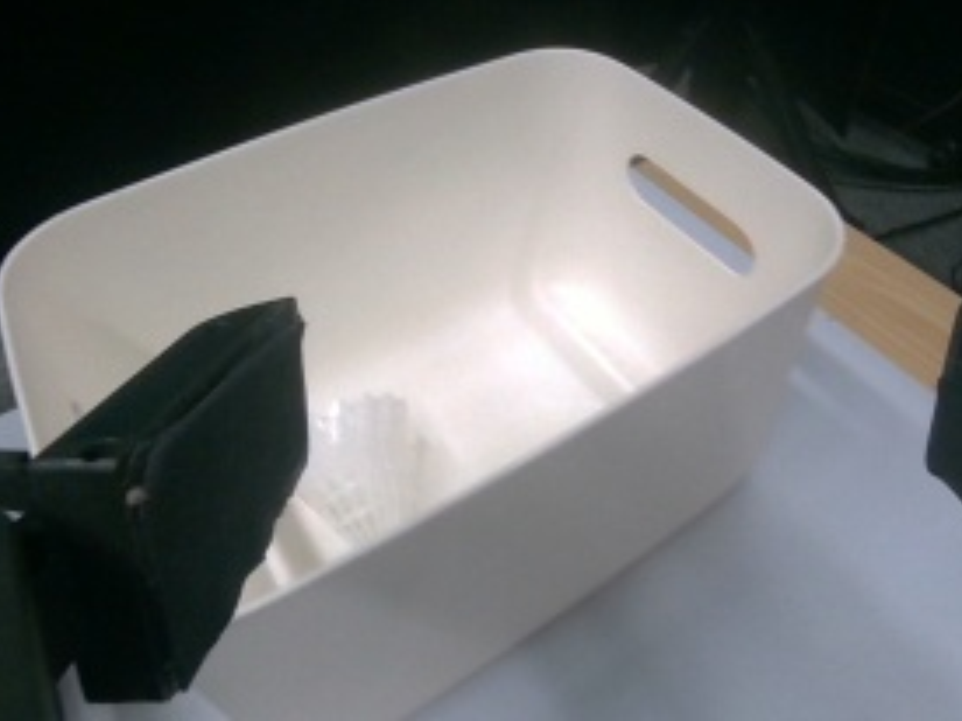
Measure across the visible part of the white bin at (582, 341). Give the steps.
Physical span ≈ 21.9 cm
Opposite edges: (295, 128), (604, 578)
Span in the image = sqrt((604 - 295)^2 + (578 - 128)^2) = 546 px
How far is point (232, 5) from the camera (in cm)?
110.4
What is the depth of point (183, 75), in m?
1.134
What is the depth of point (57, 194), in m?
1.155
